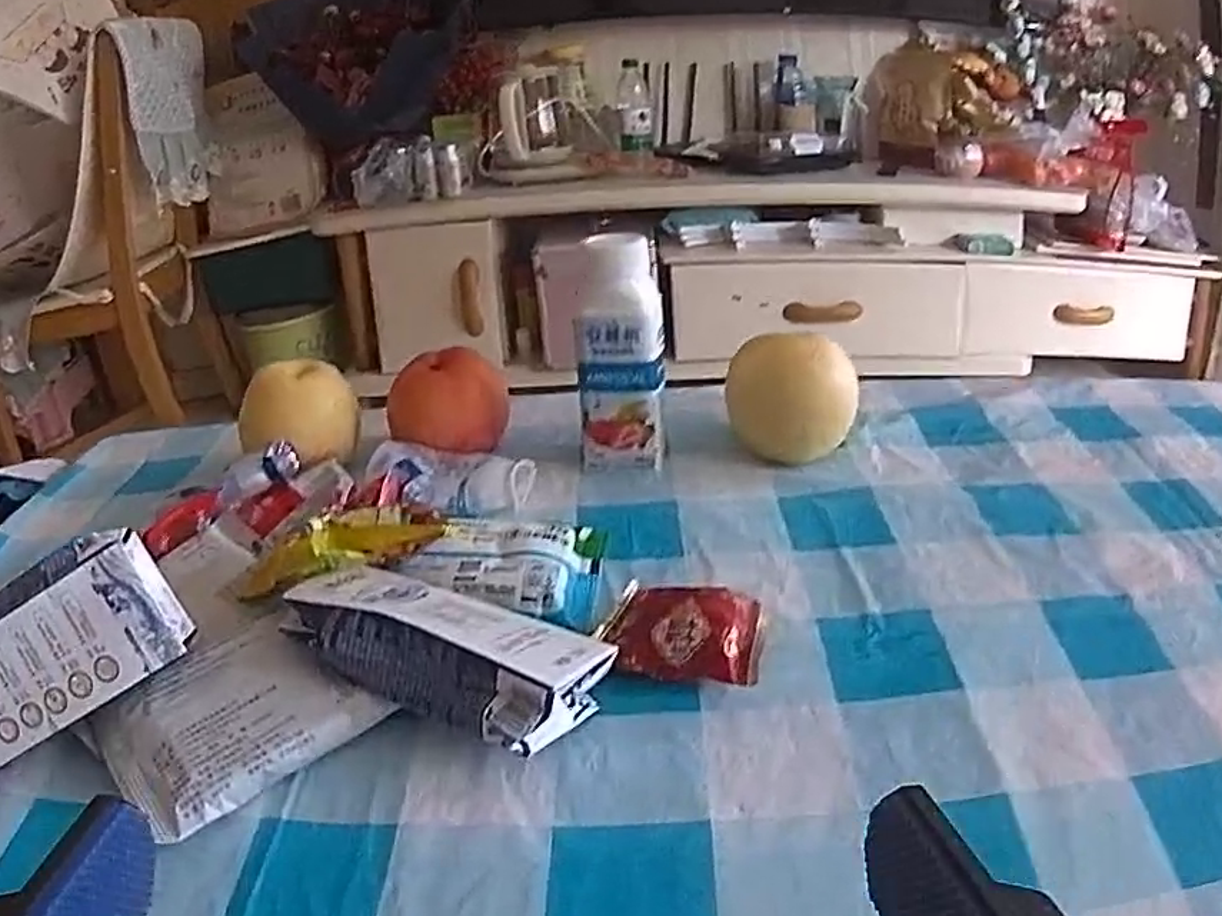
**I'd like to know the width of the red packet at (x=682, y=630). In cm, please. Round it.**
About 4 cm.

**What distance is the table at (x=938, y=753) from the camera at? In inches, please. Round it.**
Roughly 12 in.

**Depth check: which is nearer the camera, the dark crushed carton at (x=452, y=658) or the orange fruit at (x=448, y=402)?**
The closer one is the dark crushed carton.

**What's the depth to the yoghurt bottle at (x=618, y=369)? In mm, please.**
That's 491 mm.

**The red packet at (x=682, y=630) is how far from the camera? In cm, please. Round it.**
Close to 35 cm.

